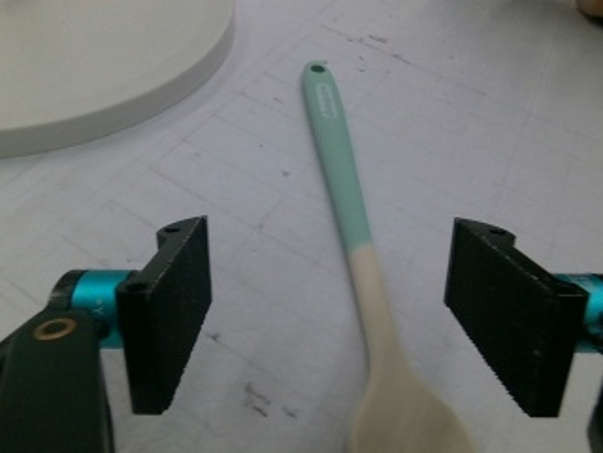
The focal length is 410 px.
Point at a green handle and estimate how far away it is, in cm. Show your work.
Position in the image: (321, 97)
Edges: (322, 159), (351, 151)
Apparent size = √((351 - 322)² + (159 - 151)²) = 30 px
True size ≈ 1.2 cm
Distance = focal length · true size / apparent size = 410 · 1.2 / 30 = 16.4 cm
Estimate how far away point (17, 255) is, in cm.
12.7
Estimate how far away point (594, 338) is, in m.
0.070
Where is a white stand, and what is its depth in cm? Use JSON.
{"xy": [25, 76], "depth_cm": 15.8}
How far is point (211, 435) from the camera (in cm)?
10.5
